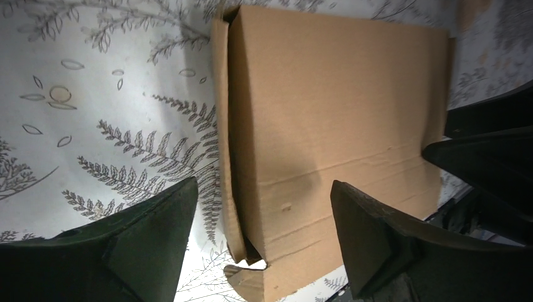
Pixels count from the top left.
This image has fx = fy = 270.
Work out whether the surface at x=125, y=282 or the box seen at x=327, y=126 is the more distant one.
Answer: the box seen at x=327, y=126
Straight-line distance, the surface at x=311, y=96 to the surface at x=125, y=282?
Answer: 5 inches
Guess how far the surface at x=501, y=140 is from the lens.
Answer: 7 inches
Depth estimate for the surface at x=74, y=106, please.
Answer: 5 inches
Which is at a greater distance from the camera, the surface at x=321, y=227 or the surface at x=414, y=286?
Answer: the surface at x=321, y=227
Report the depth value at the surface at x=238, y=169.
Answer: 6 inches
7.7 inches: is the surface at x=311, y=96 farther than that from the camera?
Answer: nope
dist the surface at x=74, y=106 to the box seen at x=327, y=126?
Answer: 5 inches
